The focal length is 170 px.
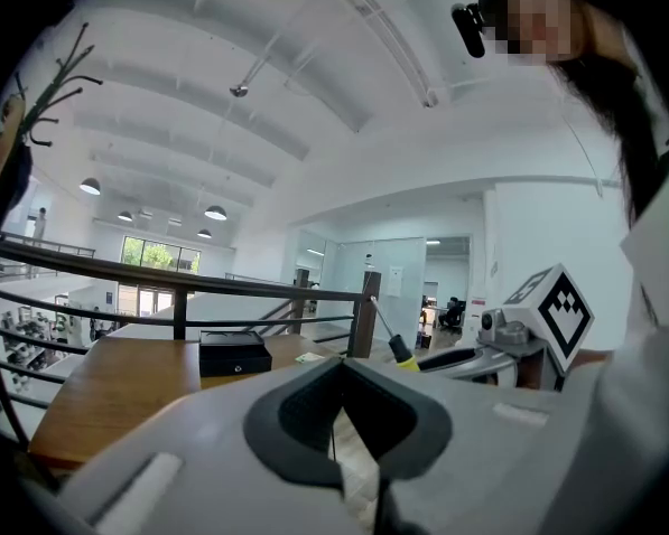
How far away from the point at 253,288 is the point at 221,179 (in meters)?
4.432

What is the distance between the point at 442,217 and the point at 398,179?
194.8 cm

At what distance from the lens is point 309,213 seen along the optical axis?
2740 mm

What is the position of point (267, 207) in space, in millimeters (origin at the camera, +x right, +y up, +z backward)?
(-1692, 1518, -4017)

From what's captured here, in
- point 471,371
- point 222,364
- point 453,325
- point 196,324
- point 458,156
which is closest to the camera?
point 471,371

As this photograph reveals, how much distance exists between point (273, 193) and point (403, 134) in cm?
316.8

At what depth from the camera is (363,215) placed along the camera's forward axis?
423.3cm

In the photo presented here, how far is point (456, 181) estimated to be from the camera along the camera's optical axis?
1.302 metres

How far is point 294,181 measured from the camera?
3309 millimetres

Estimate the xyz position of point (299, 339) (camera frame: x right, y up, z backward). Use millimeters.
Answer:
(-204, -419, -925)

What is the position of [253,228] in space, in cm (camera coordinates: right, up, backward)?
(-219.8, 106.5, -435.1)

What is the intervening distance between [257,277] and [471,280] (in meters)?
4.681

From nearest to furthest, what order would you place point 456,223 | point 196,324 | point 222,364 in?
point 222,364 < point 196,324 < point 456,223

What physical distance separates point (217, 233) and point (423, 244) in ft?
20.264

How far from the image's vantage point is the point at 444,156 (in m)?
1.403

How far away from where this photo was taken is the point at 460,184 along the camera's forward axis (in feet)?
4.307

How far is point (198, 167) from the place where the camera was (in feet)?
10.201

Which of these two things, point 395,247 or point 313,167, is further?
point 395,247

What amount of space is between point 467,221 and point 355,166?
2363 mm

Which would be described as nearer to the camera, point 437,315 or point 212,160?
point 212,160

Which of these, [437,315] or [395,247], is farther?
[437,315]

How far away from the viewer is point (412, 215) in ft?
11.214

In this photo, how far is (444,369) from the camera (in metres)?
0.110
